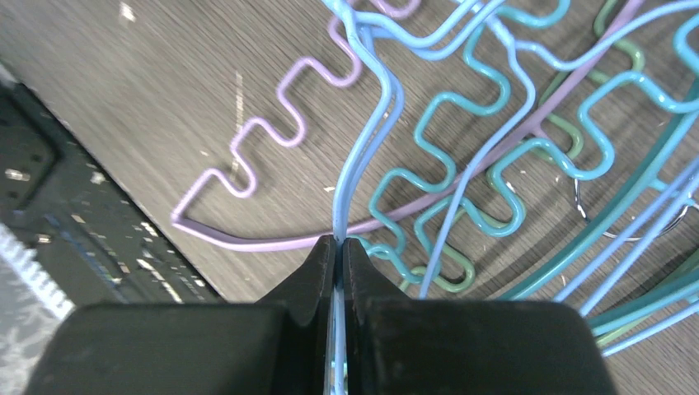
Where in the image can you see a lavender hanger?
(268, 128)

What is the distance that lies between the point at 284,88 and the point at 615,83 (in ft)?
0.56

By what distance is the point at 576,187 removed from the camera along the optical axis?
0.19 meters

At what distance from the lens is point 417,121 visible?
0.699 ft

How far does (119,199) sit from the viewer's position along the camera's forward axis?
0.27m

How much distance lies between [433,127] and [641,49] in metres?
0.11

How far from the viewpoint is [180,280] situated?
0.870ft

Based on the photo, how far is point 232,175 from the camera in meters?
0.25

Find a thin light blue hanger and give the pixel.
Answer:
[363,148]

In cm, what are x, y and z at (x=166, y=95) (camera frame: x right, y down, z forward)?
(-12.6, -7.5, 24.9)

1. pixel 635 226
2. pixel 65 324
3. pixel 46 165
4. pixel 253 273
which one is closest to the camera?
pixel 65 324

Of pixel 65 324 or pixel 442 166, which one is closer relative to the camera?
pixel 65 324

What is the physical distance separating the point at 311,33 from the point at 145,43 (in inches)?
4.81

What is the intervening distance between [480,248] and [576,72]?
0.353ft

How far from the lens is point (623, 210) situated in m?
0.17

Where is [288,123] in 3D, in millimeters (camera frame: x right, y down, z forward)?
(-37, -51, 231)

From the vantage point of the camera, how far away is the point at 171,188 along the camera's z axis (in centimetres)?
25.8

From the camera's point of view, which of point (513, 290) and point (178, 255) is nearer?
point (513, 290)

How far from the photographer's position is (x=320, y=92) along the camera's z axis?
224 millimetres
